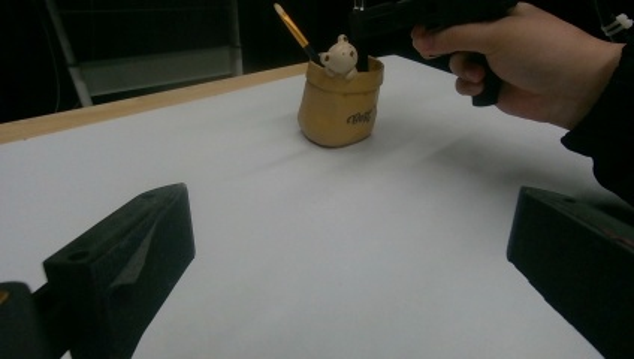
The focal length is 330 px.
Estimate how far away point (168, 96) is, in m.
0.46
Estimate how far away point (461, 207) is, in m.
0.28
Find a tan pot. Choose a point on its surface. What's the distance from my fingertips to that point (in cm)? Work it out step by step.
Where the fingertips would meet: pixel (347, 198), depth ≈ 11.2 cm
Tan pot: pixel (337, 108), depth ≈ 30.9 cm
Ahead = object depth - fingertip depth = 30.9 - 11.2 = 19.7 cm
Right of the fingertips ≈ 1.0 cm
Down from the fingertips ≈ -7.4 cm
Total distance = √(ahead² + right² + down²) = √(19.7² + 1.0² + (-7.4)²) = 21.1 cm
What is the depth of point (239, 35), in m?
1.66
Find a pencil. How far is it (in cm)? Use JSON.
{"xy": [293, 29], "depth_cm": 29.5}
